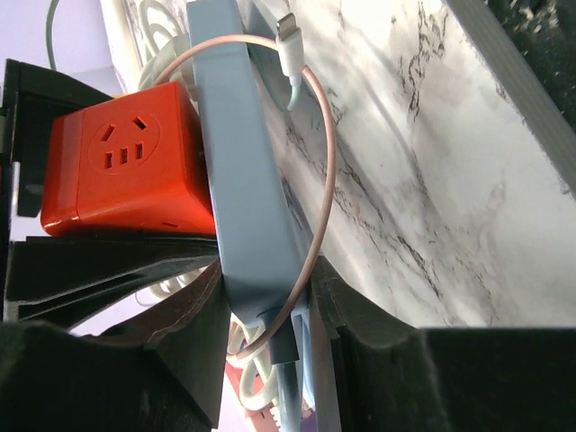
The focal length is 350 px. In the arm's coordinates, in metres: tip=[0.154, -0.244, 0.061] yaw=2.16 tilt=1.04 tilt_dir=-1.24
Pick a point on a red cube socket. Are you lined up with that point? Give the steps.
Red cube socket: pixel (127, 168)
Going straight down, the gripper lands at: (372, 223)
Error right in the picture ≈ -0.037 m
Error up in the picture ≈ 0.040 m
Picture right, in the arm's axes = (cos(yaw), sin(yaw)) = (cos(2.16), sin(2.16)) = (-0.556, 0.831)
Picture up, in the arm's axes = (-sin(yaw), cos(yaw)) = (-0.831, -0.556)
Move = error right × picture right + error up × picture up = -0.037 × (-0.556, 0.831) + 0.040 × (-0.831, -0.556) = (-0.013, -0.053) m
Target = tip + move = (0.154, -0.244) + (-0.013, -0.053) = (0.141, -0.297) m
Distance to move = √((-0.013)² + (-0.053)²) = 0.055 m
Lined up (within 0.02 m)? 0.055 ≥ 0.02, so no
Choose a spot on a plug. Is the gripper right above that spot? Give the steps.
Plug: pixel (289, 40)
Going straight down, the gripper lands at: (372, 223)
Error right in the picture ≈ -0.029 m
Error up in the picture ≈ 0.079 m
Picture right, in the arm's axes = (cos(yaw), sin(yaw)) = (cos(2.16), sin(2.16)) = (-0.556, 0.831)
Picture up, in the arm's axes = (-sin(yaw), cos(yaw)) = (-0.831, -0.556)
Move = error right × picture right + error up × picture up = -0.029 × (-0.556, 0.831) + 0.079 × (-0.831, -0.556) = (-0.050, -0.068) m
Target = tip + move = (0.154, -0.244) + (-0.050, -0.068) = (0.104, -0.312) m
Distance to move = √((-0.050)² + (-0.068)²) = 0.084 m
Lined up (within 0.02 m)? 0.084 ≥ 0.02, so no
